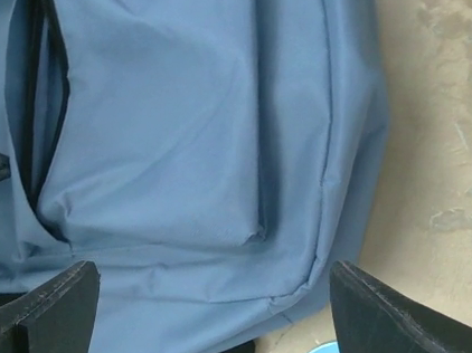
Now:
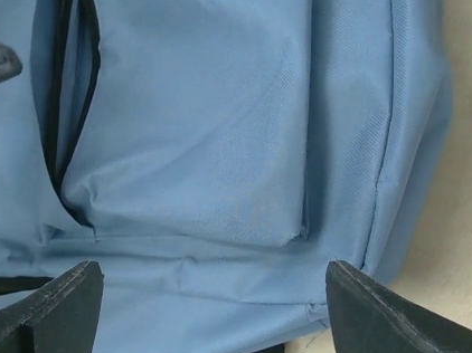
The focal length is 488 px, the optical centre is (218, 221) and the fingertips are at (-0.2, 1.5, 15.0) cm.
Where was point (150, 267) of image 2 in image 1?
[124, 276]
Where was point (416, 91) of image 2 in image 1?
[351, 98]
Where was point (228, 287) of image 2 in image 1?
[197, 289]
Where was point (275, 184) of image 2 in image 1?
[233, 190]
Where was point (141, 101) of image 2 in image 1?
[108, 122]
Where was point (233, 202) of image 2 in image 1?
[196, 209]
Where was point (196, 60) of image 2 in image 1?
[156, 82]
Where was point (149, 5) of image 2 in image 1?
[111, 34]
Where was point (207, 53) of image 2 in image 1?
[166, 75]
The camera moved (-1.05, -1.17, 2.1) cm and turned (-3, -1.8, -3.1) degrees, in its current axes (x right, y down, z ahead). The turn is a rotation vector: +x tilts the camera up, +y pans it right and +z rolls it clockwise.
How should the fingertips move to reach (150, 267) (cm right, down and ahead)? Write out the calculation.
In image 1: (124, 276)
Lens distortion: small
Corrected for the turn = (124, 276) rotated by (3, 1.8, 3.1) degrees = (138, 245)
Shift in y = 245 - 267 = -22 px
Pixels from centre = 245 - 221 = 24 px
Depth = (focal length * move down - pixels from centre * move ahead) / shift = (488 * (-1.17) - 24 * 2.1) / (-22) = (-570.96 - 50.4) / (-22) = -621.36 / (-22) = 28.2 cm
Right of the camera = (x - centre x) * depth / focal length = (150 - 218) * 28.2 / 488 = -3.9 cm
Down from the camera = (y - centre y) * depth / focal length = (267 - 221) * 28.2 / 488 = 2.7 cm
Offset = (right, down, depth) - fingertips = (-3.9, 2.7, 28.2) - (-0.2, 1.5, 15.0) = (-3.7, 1.2, 13.2) cm
Is that point where the fingertips would close? no
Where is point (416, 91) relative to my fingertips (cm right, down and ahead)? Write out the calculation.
In image 1: (351, 98)
Lens distortion: small
Corrected for the turn = (351, 98) rotated by (3, 1.8, 3.1) degrees = (377, 77)
Shift in x = 377 - 416 = -39 px
Pixels from centre = 377 - 218 = 159 px
Depth = (focal length * move right - pixels from centre * move ahead) / shift = (488 * (-1.05) - 159 * 2.1) / (-39) = (-512.4 - 333.9) / (-39) = -846.3 / (-39) = 21.7 cm
Right of the camera ≈ 8.9 cm
Down from the camera ≈ -5.9 cm
Offset = (right, down, depth) - fingertips = (8.9, -5.9, 21.7) - (-0.2, 1.5, 15.0) = (9.1, -7.4, 6.7) cm
Is that point where the fingertips would close? no
